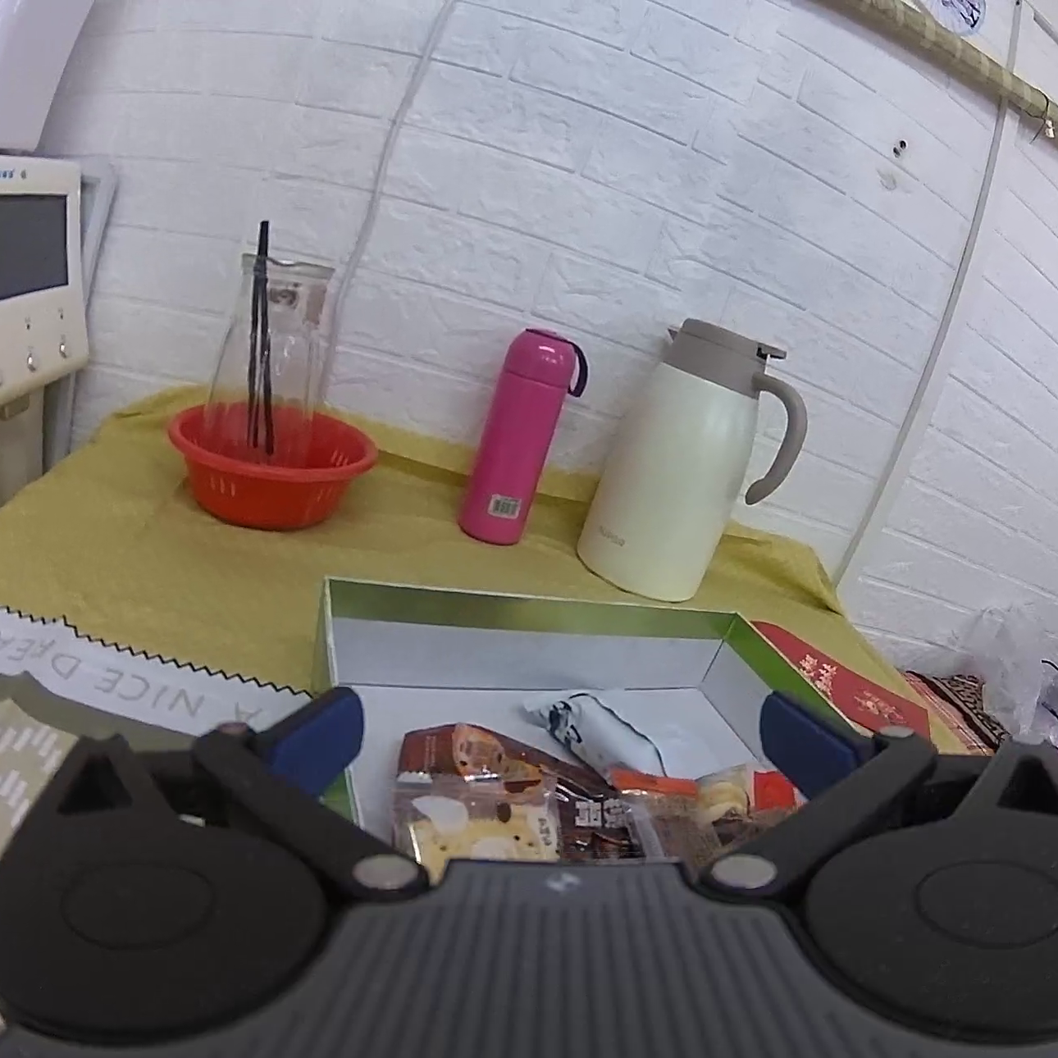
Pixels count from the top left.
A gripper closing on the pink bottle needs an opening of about 2.5 inches.
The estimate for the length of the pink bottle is 8.0 inches.
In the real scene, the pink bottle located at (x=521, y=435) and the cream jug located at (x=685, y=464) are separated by 5.9 inches, point to point.
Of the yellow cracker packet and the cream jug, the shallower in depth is the yellow cracker packet.
